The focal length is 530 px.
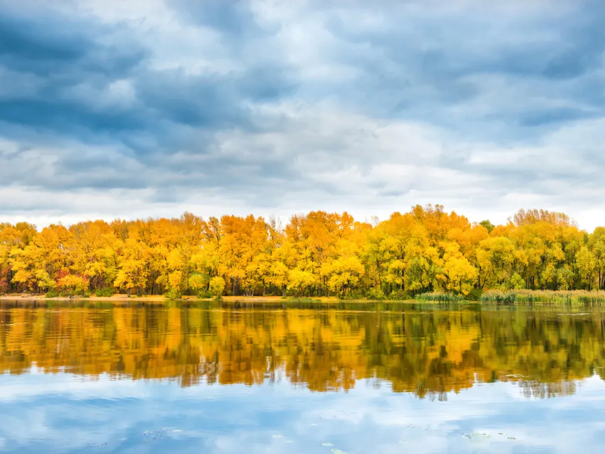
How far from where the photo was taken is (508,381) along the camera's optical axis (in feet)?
57.5

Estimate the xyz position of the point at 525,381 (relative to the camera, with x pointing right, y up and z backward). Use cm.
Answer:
(739, -513, -1759)

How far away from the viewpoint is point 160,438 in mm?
11619

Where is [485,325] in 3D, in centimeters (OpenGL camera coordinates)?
(1346, -723, -3903)

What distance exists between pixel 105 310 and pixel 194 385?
1946 inches

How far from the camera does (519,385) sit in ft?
55.9

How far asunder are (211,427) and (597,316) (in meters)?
45.0

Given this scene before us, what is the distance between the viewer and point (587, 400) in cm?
1519

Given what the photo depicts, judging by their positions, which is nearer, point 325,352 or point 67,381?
point 67,381

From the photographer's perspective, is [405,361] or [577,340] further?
[577,340]

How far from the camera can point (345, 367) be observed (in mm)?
20124

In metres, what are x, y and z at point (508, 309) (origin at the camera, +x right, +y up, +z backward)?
(23.63, -9.49, -61.04)

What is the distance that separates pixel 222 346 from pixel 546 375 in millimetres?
14446

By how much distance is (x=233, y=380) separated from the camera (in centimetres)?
1756

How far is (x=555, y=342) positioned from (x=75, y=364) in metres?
23.5

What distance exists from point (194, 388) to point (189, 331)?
18.2 m

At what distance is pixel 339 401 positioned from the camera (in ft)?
48.5

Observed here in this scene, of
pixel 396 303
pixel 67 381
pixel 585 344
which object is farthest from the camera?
pixel 396 303

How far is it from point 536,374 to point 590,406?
4.50 metres

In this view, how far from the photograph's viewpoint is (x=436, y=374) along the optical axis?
1883 centimetres

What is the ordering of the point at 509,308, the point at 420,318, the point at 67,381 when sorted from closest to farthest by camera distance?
the point at 67,381, the point at 420,318, the point at 509,308

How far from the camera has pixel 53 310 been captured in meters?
59.5

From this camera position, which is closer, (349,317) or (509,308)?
(349,317)
